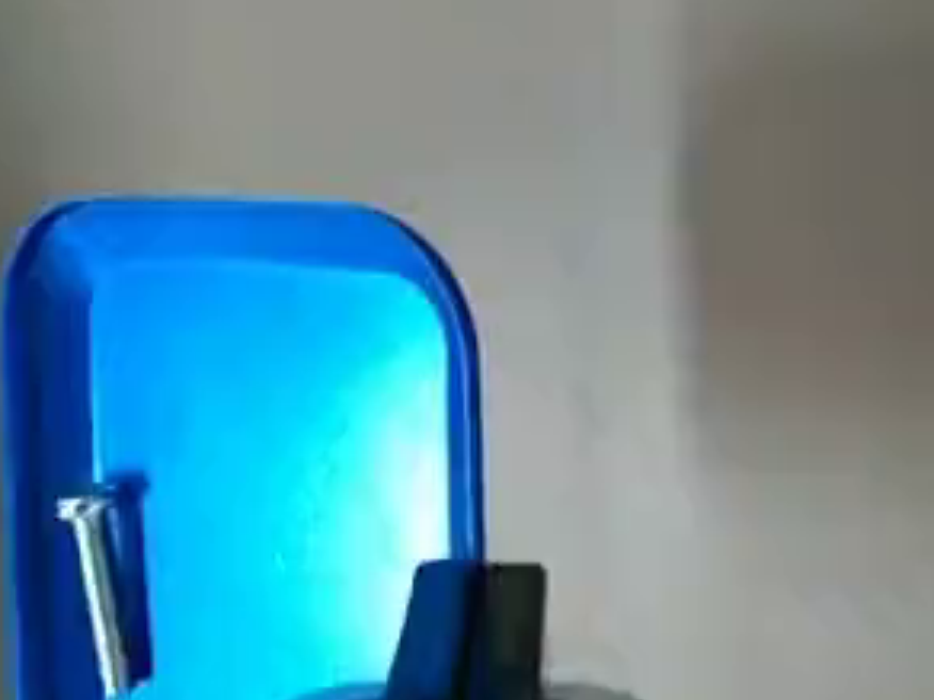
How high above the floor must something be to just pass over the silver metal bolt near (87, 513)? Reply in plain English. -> It reaches 121mm.
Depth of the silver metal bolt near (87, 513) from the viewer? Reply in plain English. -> Estimated at 183mm.
